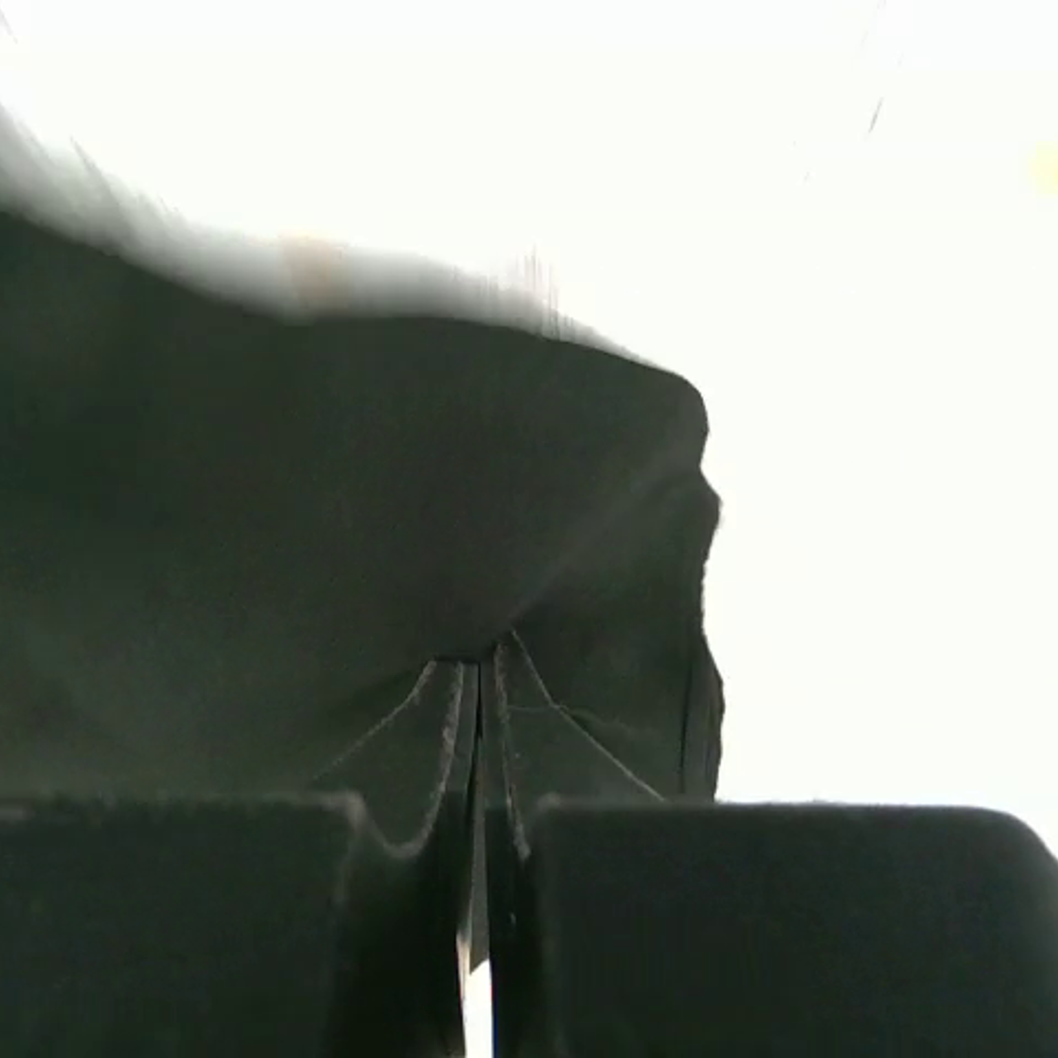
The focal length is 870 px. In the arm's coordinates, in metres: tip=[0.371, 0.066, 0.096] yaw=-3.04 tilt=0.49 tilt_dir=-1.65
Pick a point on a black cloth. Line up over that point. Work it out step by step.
Black cloth: pixel (133, 534)
Going straight down, the gripper lands at: (469, 577)
Error right in the image ≈ -0.069 m
Error up in the image ≈ 0.007 m
Image right, in the arm's axes = (cos(yaw), sin(yaw)) = (cos(-3.04), sin(-3.04)) = (-0.995, -0.101)
Image up, in the arm's axes = (-sin(yaw), cos(yaw)) = (0.101, -0.995)
Move = error right * image right + error up * image up = -0.069 * (-0.995, -0.101) + 0.007 * (0.101, -0.995) = (0.069, 0.000) m
Target = tip + move = (0.371, 0.066) + (0.069, 0.000) = (0.440, 0.066) m
Distance to move = sqrt(0.069^2 + 0.000^2) = 0.069 m
Lined up to begin with (within 0.02 m)? 0.069 >= 0.02, so no
